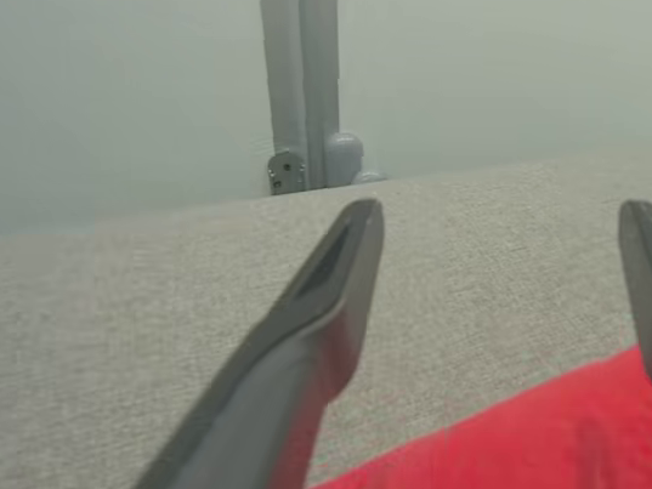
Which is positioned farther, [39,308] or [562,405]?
[39,308]

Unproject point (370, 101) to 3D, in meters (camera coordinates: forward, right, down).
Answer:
(0.637, 0.047, -0.153)

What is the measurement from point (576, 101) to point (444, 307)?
1.783 ft

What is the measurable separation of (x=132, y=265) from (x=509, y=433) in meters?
0.206

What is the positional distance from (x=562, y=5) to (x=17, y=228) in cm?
58.8

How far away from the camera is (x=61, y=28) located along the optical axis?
53.2 cm

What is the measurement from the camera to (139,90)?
0.574 metres

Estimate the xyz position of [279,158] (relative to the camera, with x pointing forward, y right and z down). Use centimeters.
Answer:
(64.0, -4.5, -9.0)

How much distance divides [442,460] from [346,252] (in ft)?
0.212

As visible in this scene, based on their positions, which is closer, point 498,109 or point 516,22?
point 516,22

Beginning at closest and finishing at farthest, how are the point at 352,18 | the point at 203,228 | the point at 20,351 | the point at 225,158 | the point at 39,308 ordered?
the point at 20,351 → the point at 39,308 → the point at 203,228 → the point at 352,18 → the point at 225,158

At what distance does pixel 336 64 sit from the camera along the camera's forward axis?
0.606 metres

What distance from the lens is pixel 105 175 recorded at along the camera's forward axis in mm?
614

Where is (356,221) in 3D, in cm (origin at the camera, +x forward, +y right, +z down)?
(10.1, 0.5, -0.4)

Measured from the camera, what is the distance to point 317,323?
83 millimetres

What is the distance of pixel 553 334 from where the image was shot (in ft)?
0.754

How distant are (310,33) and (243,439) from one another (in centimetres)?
55.8

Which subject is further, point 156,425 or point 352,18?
point 352,18

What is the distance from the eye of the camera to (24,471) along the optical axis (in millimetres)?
205

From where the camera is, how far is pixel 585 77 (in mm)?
665

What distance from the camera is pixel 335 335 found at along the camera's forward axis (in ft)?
0.278

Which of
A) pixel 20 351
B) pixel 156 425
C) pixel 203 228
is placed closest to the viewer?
pixel 156 425

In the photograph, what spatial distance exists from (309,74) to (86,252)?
0.360 m
